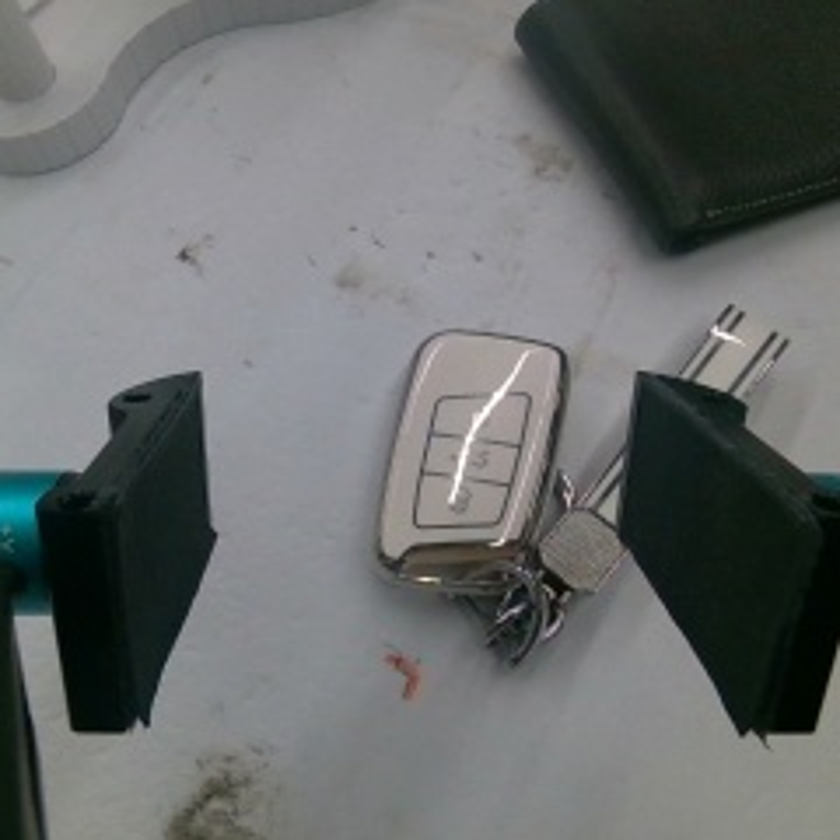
Ranking the fob seen at (488, 393) and the black leather wallet by depth, the farther comes out as the black leather wallet.
The span of the fob seen at (488, 393) along its longest direction is 6.3 centimeters.
To grasp the fob seen at (488, 393), the gripper must open about 3.6 centimeters.
